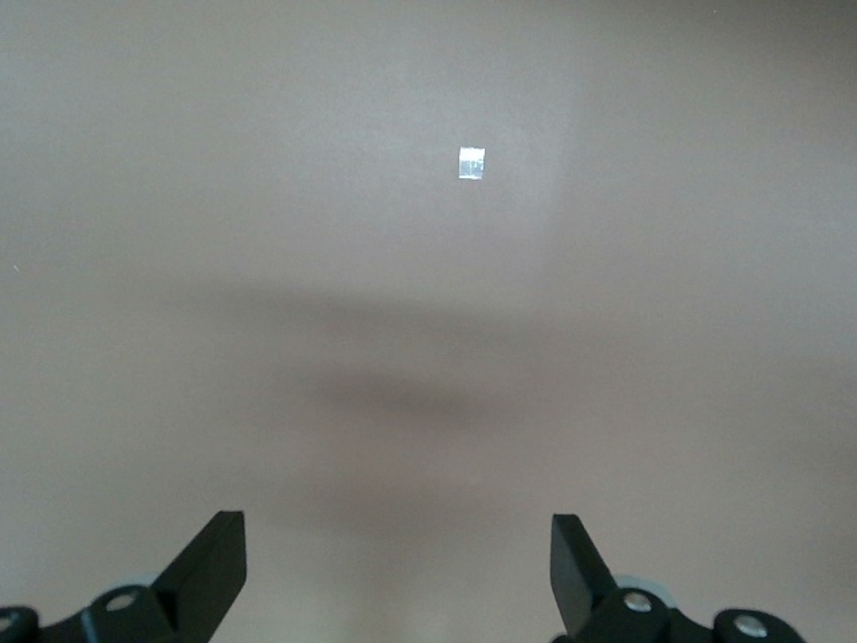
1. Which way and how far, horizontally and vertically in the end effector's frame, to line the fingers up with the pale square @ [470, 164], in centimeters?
right: 4.8 centimeters; up: 19.4 centimeters
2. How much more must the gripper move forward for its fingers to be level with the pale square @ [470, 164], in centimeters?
37.4 centimeters
